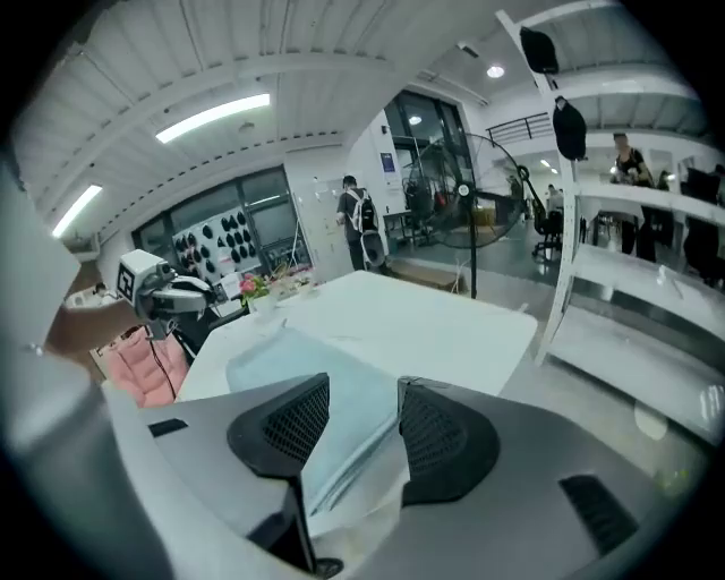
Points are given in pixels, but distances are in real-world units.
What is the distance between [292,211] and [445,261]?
2909 millimetres

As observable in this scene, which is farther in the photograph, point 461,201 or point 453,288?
point 453,288

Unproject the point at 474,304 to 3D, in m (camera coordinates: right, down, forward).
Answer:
(0.239, 0.023, 0.334)

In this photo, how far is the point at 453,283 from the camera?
1.726m

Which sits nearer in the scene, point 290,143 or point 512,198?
point 512,198

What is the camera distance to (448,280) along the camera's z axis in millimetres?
1772

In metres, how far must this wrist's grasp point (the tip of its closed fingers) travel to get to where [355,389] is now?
0.141

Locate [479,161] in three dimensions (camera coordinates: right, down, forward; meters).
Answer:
(0.759, -0.865, 0.825)

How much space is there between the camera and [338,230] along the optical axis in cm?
282.3

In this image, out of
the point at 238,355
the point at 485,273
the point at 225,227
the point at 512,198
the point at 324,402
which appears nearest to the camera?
the point at 324,402

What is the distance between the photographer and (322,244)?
2.798 metres

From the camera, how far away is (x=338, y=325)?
39.6cm

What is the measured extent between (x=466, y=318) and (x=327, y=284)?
55.3cm

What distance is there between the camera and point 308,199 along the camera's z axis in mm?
2498

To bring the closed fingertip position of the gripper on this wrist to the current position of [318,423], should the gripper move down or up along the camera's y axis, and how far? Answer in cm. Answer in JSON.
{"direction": "down", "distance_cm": 2.2}

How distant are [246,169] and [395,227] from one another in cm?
320.4

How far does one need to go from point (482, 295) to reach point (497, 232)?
0.878 metres

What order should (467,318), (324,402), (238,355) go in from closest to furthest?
(324,402) < (467,318) < (238,355)

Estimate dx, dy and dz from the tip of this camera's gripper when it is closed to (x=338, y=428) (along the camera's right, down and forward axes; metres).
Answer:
(-0.023, 0.106, 0.063)

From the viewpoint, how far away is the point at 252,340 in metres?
0.416

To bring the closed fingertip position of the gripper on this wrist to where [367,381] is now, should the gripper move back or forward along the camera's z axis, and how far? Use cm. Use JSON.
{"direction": "forward", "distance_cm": 12.4}

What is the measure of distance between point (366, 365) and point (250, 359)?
0.266m

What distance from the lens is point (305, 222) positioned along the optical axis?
259.4 centimetres

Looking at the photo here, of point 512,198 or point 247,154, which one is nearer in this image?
point 512,198

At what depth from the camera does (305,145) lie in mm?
2445

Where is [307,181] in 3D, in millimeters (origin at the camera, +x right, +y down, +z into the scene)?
(-1031, -2057, 2741)

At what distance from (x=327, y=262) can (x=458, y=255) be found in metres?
2.083
